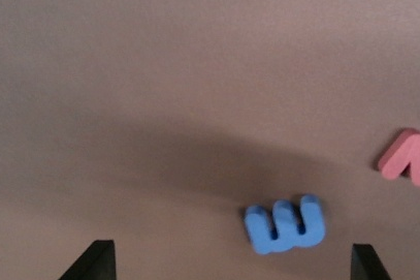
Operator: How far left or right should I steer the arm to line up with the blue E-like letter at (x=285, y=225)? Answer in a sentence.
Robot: With respect to the gripper tips, the lateral displacement of the blue E-like letter at (x=285, y=225) is 2.3 cm to the right.
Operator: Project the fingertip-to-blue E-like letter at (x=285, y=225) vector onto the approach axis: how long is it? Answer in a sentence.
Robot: Projected onto the approach axis, the distance from the fingertips to the blue E-like letter at (x=285, y=225) comes to 3.0 cm.
